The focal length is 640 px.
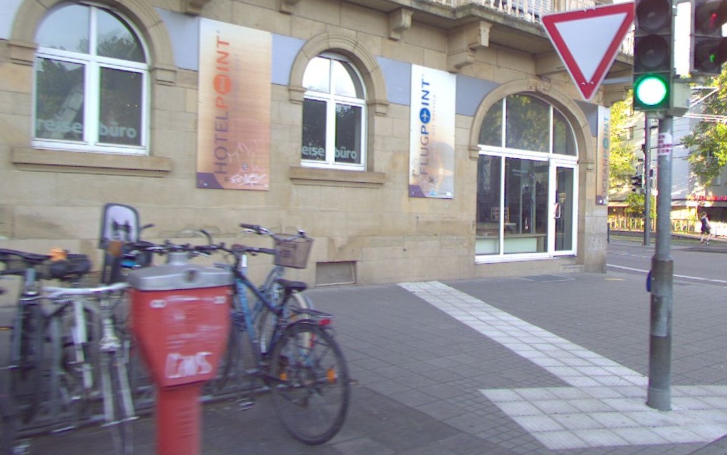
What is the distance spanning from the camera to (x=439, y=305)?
8.73 meters

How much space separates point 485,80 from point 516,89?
4.02ft

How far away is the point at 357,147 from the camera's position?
11.0 metres

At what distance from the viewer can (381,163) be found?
10.6 m

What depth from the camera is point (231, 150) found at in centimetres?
897

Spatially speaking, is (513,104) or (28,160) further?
(513,104)

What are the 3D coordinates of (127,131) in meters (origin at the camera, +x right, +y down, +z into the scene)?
(-3.03, -1.19, 8.36)

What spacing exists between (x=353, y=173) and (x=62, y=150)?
13.9ft

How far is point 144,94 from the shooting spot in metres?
8.50

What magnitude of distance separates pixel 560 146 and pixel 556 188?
3.01 feet

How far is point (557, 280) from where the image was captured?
38.9 ft

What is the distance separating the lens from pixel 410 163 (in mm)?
11002

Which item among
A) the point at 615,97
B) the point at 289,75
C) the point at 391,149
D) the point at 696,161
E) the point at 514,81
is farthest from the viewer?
the point at 615,97

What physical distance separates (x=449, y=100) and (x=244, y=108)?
411 cm

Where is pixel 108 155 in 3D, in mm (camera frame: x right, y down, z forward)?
(-3093, -839, 7905)

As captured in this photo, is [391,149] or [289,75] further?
[391,149]

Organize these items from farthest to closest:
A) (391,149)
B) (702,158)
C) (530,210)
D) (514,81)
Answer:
(702,158)
(530,210)
(514,81)
(391,149)

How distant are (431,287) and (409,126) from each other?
107 inches

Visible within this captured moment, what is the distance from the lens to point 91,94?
9714mm

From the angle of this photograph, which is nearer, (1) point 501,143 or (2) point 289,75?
(2) point 289,75

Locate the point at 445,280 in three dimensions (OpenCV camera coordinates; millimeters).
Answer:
(1446, 893, 11323)

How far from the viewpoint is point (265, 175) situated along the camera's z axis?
932cm

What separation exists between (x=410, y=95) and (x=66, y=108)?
5.41 m
